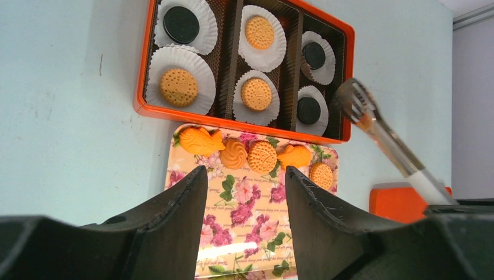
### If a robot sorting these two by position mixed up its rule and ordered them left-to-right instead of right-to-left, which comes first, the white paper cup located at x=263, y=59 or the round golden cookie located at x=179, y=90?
the round golden cookie

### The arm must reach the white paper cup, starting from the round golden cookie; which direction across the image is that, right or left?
right

